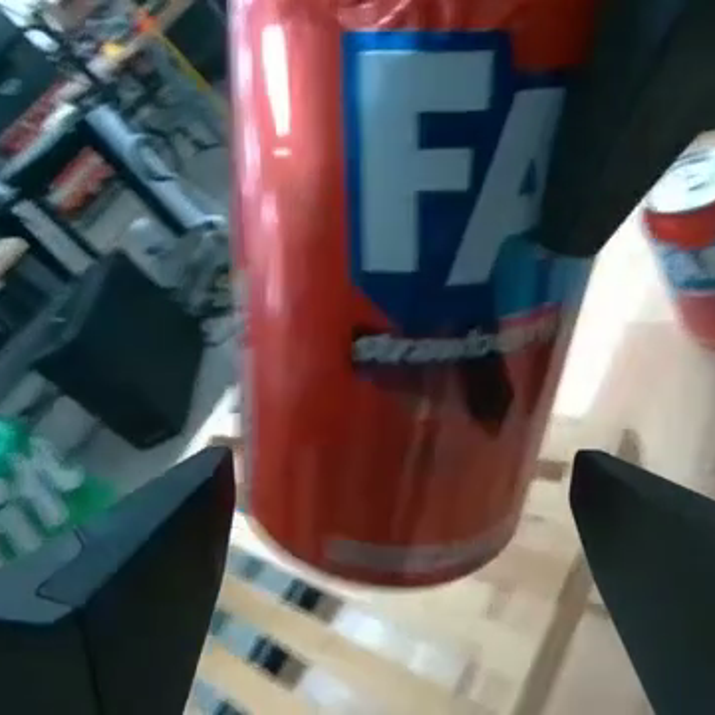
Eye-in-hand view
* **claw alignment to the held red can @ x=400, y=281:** left: 0.2 cm and up: 3.5 cm
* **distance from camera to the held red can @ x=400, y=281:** 9.3 cm
